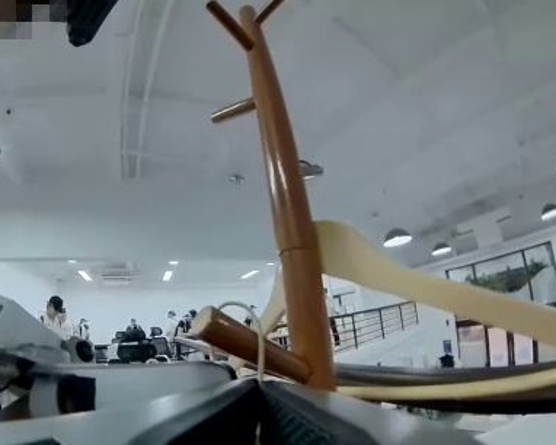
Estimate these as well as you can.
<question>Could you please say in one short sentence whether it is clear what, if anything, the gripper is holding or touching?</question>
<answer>It isn't clear from this view, though a thin pale wire or cord comes down close to the dark parts at the bottom edge.</answer>
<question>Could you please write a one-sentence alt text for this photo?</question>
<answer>A wooden stand with pegs rises in front of the camera in a bright, white-ceilinged room with people in the background.</answer>
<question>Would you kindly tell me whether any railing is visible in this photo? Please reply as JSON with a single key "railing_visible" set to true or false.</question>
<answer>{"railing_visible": true}</answer>
<question>I need to know which of the low peg located at [248, 346] and the point at [157, 112] is farther from the camera.</question>
<answer>the point at [157, 112]</answer>
